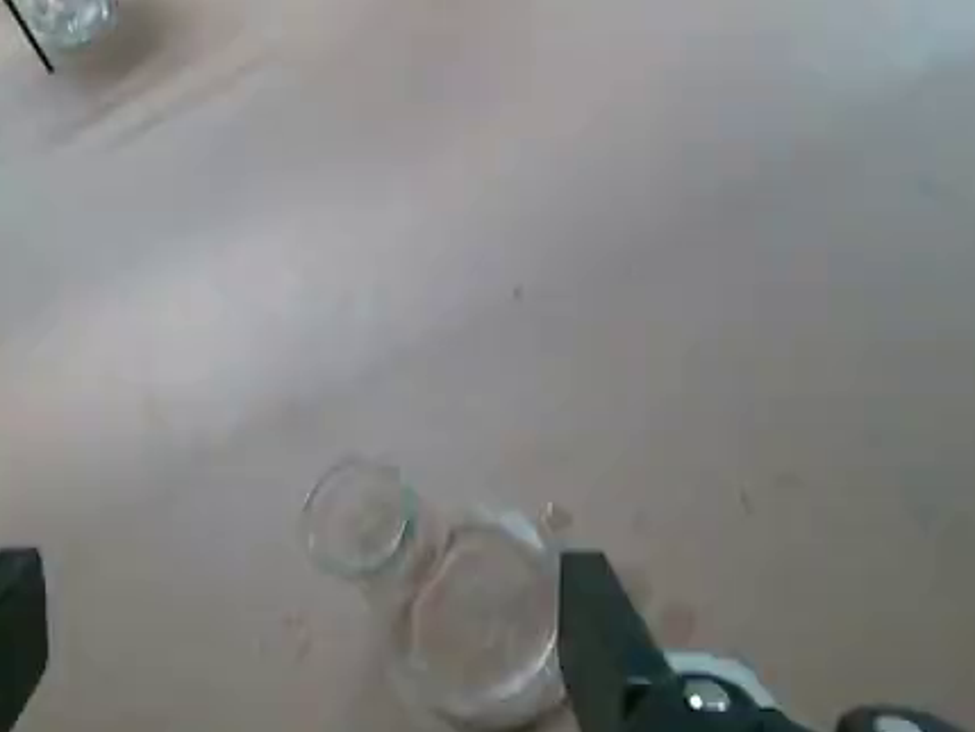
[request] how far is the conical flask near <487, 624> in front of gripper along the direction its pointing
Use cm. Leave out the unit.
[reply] 20.1
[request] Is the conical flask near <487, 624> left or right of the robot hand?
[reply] right
